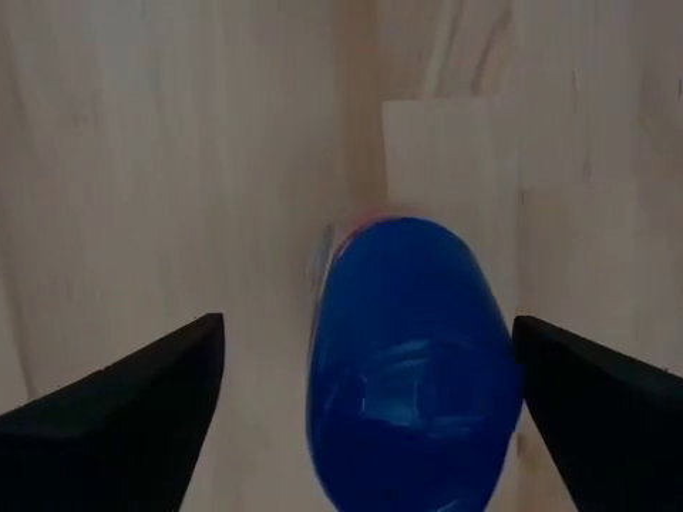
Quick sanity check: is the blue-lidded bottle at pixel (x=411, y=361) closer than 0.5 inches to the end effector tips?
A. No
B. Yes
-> A
